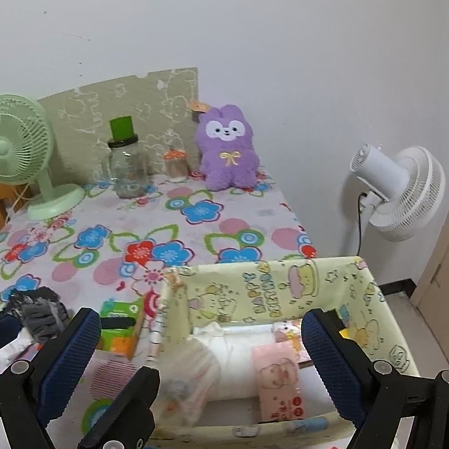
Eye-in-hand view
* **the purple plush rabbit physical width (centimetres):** 12
